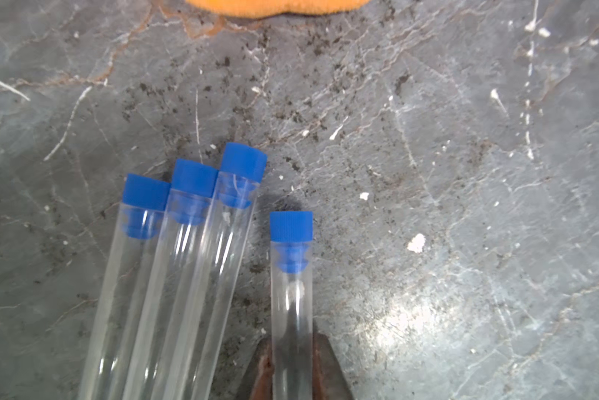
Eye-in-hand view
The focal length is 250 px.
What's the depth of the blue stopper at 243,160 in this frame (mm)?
90 millimetres
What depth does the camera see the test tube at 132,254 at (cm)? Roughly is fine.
10 centimetres
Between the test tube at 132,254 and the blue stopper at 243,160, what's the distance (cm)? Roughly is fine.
6 centimetres
